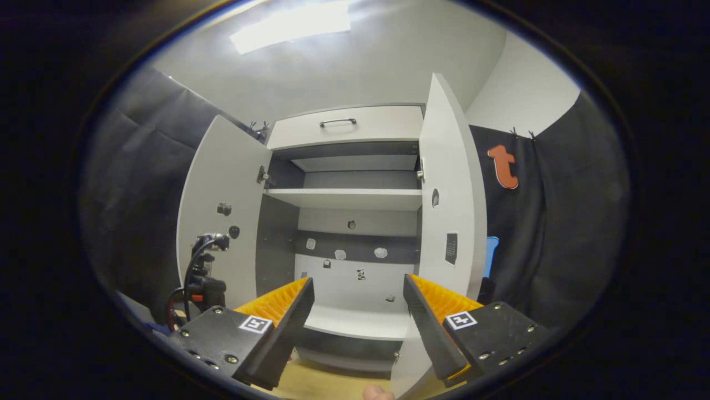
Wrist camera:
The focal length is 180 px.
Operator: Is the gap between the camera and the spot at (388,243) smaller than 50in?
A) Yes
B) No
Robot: A
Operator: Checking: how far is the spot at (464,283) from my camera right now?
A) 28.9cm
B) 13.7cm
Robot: B
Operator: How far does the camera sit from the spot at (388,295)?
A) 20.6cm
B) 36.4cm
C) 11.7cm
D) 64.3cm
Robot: D
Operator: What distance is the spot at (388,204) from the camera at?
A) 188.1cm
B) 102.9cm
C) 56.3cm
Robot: C
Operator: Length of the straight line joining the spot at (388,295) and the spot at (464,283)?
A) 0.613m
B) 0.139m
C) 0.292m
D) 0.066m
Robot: A
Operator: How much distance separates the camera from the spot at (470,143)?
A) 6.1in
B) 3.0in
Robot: A
